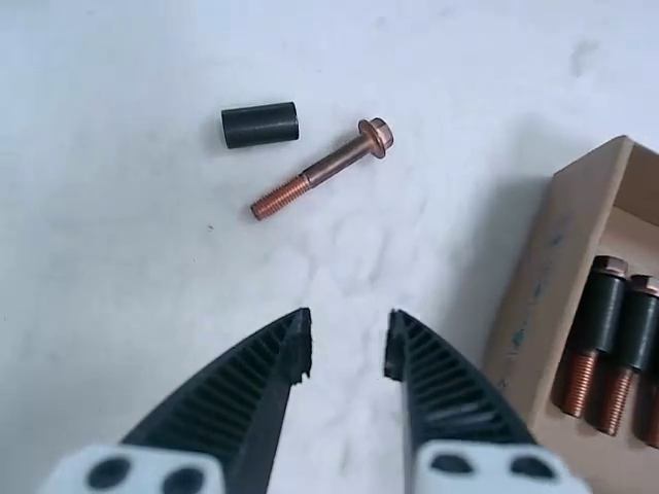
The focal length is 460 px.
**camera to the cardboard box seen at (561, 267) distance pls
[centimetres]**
18.8 centimetres

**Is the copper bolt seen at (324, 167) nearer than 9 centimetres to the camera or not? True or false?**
False

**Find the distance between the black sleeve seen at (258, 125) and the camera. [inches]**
8.2 inches

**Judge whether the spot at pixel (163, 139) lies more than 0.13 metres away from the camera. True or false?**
True

